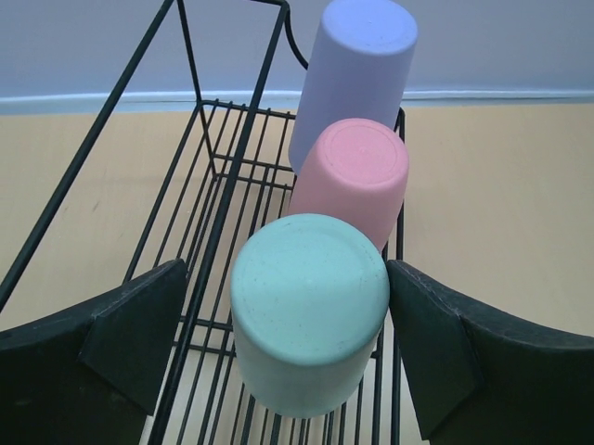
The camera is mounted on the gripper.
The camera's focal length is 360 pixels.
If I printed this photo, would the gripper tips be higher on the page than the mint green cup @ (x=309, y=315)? yes
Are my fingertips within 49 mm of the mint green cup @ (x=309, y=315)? yes
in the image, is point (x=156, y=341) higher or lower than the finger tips lower
